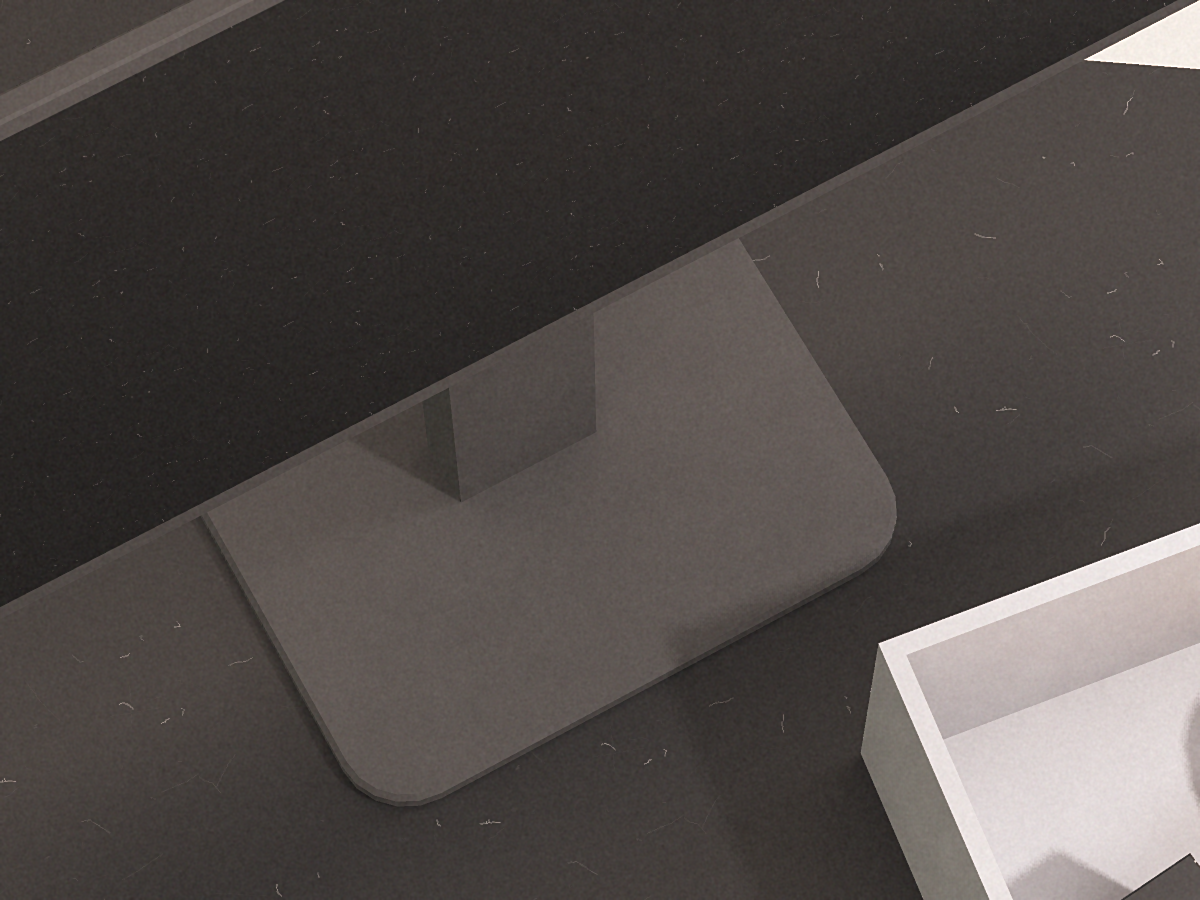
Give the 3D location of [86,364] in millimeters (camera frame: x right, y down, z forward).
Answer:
(-148, -25, 1265)

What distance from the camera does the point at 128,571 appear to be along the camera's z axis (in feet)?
5.121

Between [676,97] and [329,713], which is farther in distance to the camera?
[329,713]

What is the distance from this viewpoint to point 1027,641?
4.792 ft

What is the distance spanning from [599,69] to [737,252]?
32.7 centimetres

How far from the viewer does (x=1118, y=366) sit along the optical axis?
1.586m

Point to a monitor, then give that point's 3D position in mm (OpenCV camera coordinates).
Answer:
[468,266], at (-40, -56, 1349)

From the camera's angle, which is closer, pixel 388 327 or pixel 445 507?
pixel 388 327

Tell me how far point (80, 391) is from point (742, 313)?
0.368 meters

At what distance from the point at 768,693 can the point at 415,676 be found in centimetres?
12.4

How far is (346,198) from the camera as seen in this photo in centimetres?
125.9

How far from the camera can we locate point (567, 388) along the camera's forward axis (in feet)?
4.970

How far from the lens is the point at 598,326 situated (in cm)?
158.3

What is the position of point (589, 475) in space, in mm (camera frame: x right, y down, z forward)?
(-4, 9, 1562)

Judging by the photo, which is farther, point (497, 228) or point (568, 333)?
point (568, 333)

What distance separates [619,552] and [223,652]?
14.4 cm

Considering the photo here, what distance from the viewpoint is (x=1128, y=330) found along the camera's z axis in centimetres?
159.1

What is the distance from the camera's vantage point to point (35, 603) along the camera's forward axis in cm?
155.7
